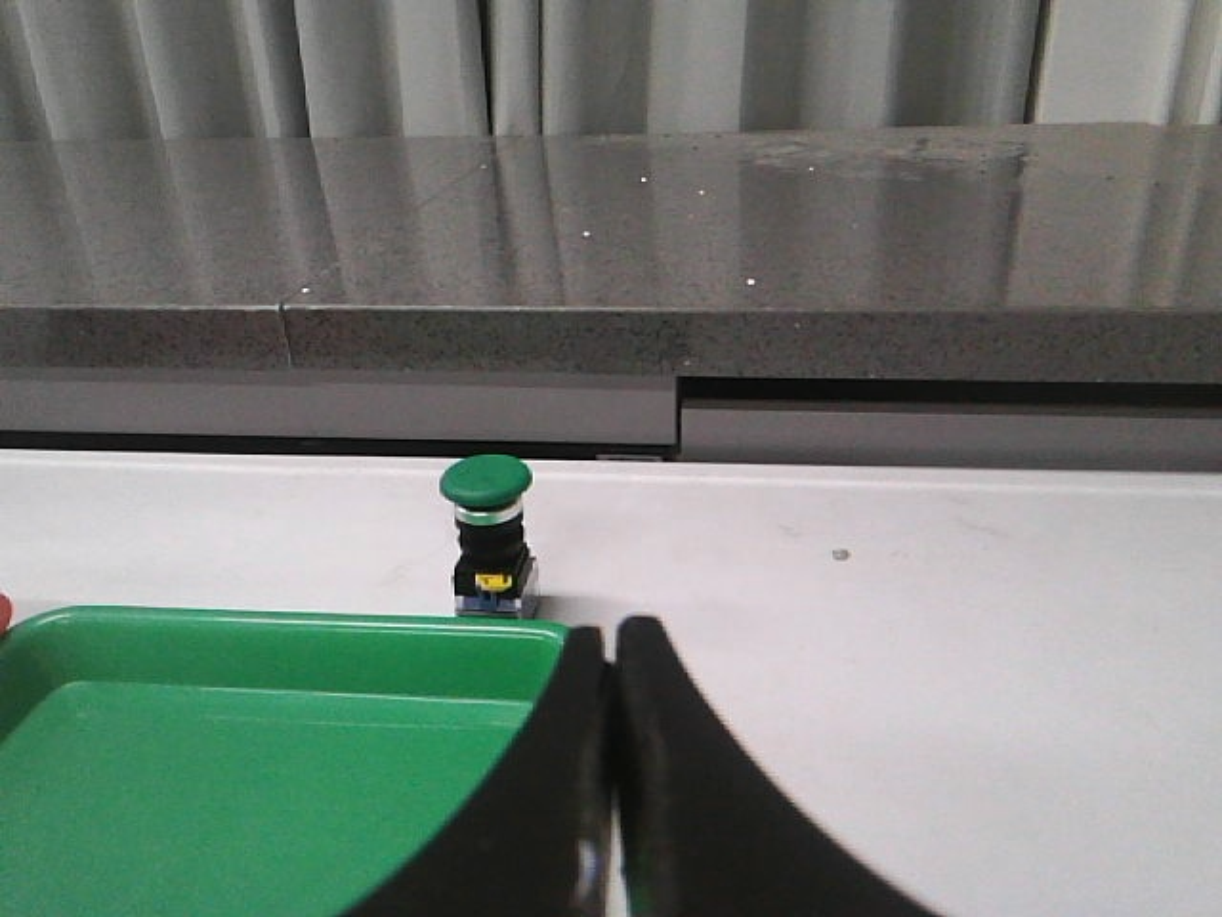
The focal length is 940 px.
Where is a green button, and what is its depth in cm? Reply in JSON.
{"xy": [482, 482], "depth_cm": 38.6}
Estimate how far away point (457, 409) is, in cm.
56.6
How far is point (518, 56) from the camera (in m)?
1.044
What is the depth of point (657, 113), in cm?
106.2
